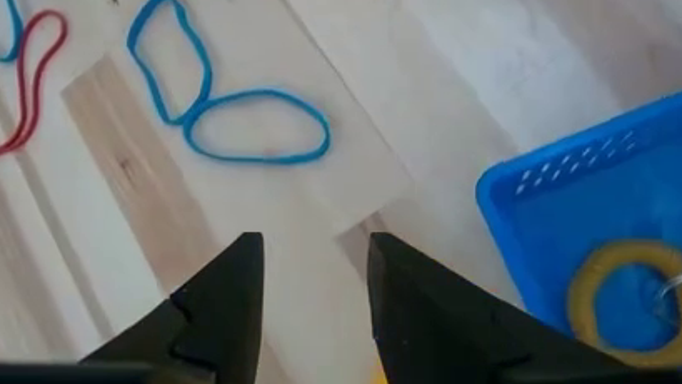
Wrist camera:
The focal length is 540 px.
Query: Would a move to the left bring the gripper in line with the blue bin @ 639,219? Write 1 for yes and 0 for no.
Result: 0
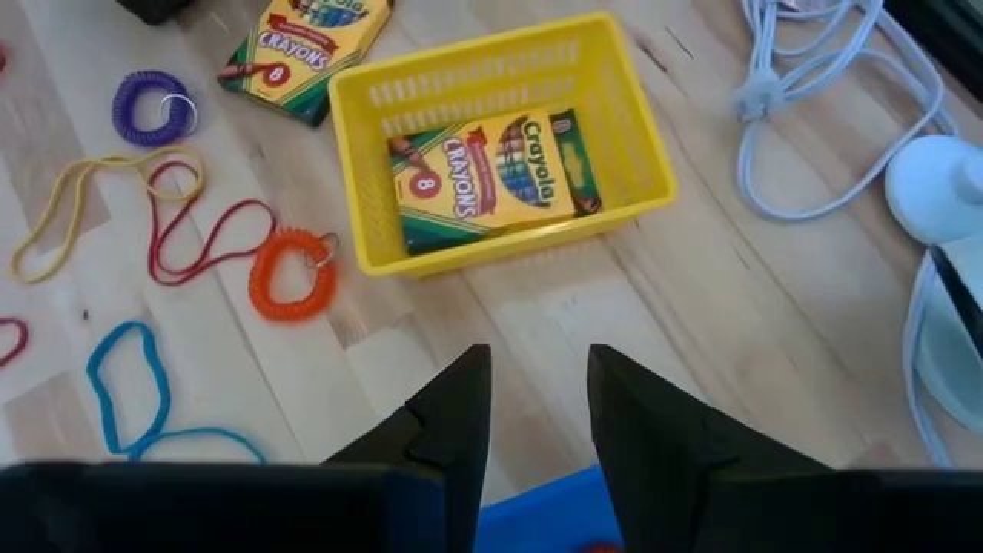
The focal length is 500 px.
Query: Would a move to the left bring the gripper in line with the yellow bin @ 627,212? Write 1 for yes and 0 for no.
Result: 0
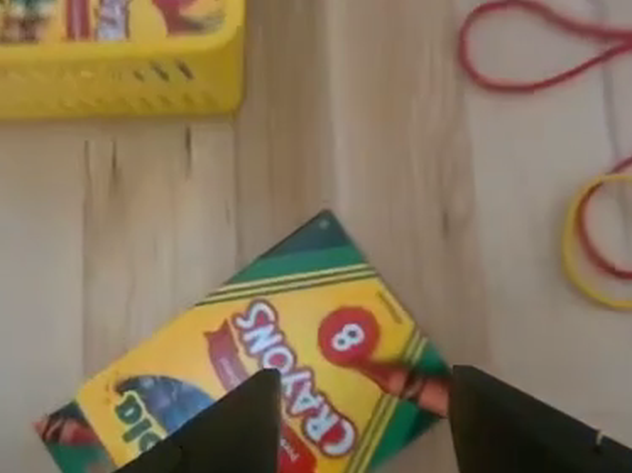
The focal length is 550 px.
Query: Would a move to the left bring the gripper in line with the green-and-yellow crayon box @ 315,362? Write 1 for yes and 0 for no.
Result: 1
